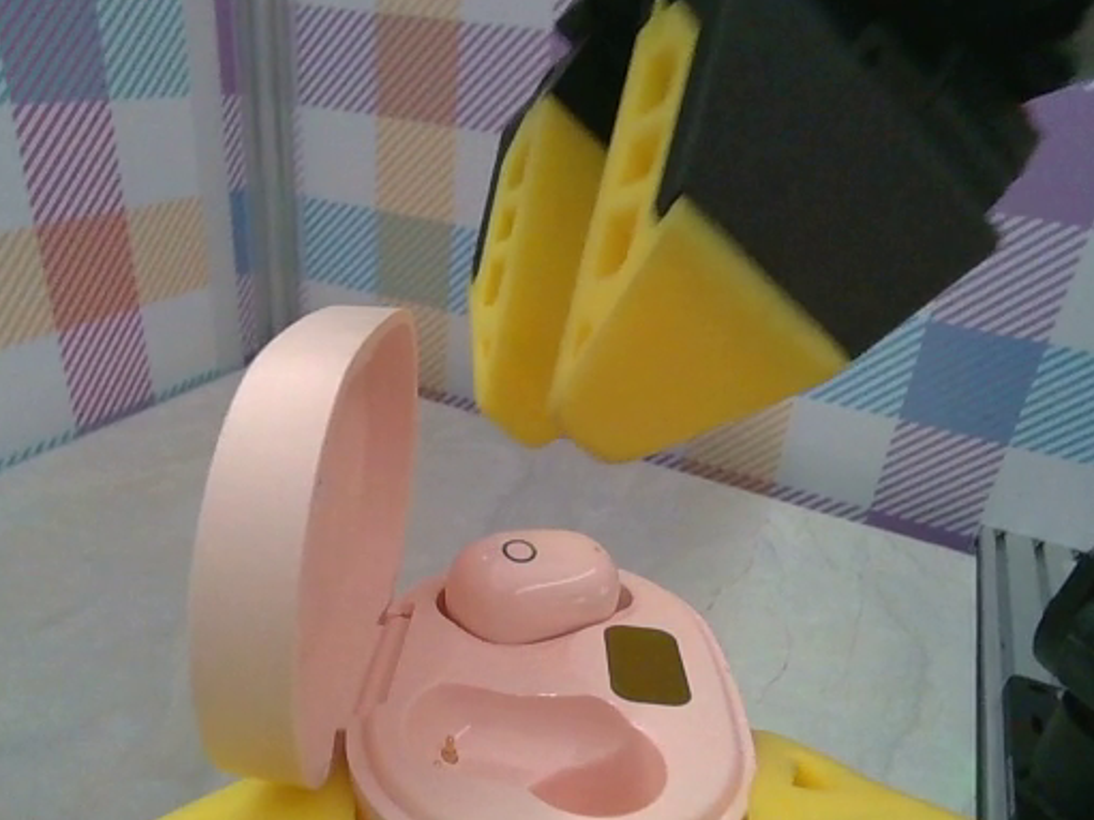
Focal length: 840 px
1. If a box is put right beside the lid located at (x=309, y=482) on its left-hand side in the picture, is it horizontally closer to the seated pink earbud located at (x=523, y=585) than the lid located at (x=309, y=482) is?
No
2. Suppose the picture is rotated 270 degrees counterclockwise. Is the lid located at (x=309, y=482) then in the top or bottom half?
Top
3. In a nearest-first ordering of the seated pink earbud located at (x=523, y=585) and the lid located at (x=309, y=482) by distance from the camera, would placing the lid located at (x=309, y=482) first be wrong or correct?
Correct
